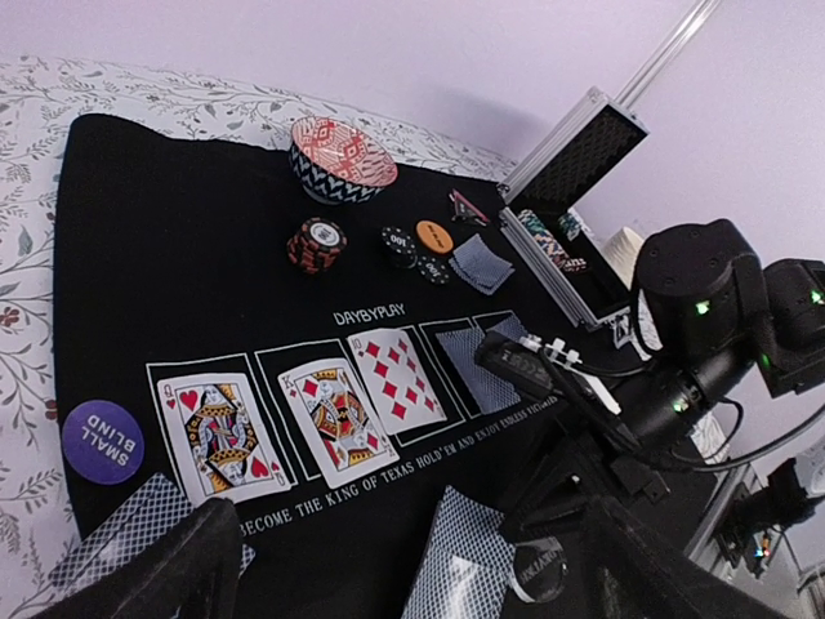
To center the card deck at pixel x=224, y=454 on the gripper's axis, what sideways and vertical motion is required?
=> left 10.4 cm / down 8.5 cm
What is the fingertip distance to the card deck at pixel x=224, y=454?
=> 16.9 cm
